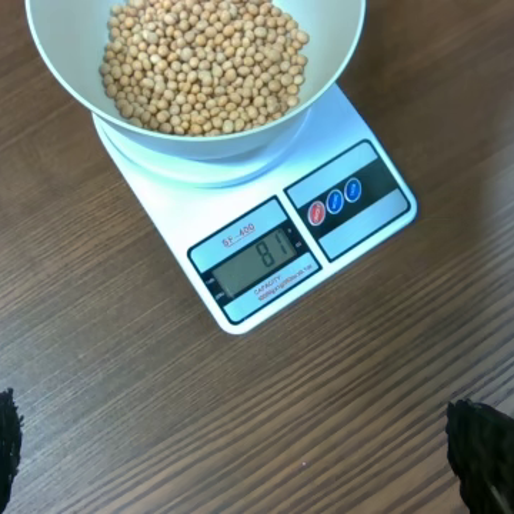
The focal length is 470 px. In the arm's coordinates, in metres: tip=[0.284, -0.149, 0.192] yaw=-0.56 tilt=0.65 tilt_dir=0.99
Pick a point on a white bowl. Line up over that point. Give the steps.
White bowl: at (67, 22)
Where the gripper would land: (236, 372)
Gap right in the picture ≈ -0.093 m
Gap up in the picture ≈ 0.182 m
Picture right, in the arm's axes = (cos(yaw), sin(yaw)) = (cos(-0.56), sin(-0.56)) = (0.847, -0.531)
Picture up, in the arm's axes = (-sin(yaw), cos(yaw)) = (0.531, 0.847)
Move = gap right * picture right + gap up * picture up = -0.093 * (0.847, -0.531) + 0.182 * (0.531, 0.847) = (0.018, 0.204) m
New position = tip + move = (0.284, -0.149) + (0.018, 0.204) = (0.302, 0.055) m
Distance to move = sqrt(0.018^2 + 0.204^2) = 0.205 m
Lined up already (within 0.02 m)? 0.205 >= 0.02, so no
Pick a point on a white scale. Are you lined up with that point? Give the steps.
White scale: at (311, 200)
Where the gripper would land: (236, 372)
Gap right in the picture ≈ 0.046 m
Gap up in the picture ≈ 0.108 m
Picture right, in the arm's axes = (cos(yaw), sin(yaw)) = (cos(-0.56), sin(-0.56)) = (0.847, -0.531)
Picture up, in the arm's axes = (-sin(yaw), cos(yaw)) = (0.531, 0.847)
Move = gap right * picture right + gap up * picture up = 0.046 * (0.847, -0.531) + 0.108 * (0.531, 0.847) = (0.096, 0.067) m
New position = tip + move = (0.284, -0.149) + (0.096, 0.067) = (0.380, -0.082) m
Distance to move = sqrt(0.096^2 + 0.067^2) = 0.117 m
Lined up (within 0.02 m)? 0.117 >= 0.02, so no
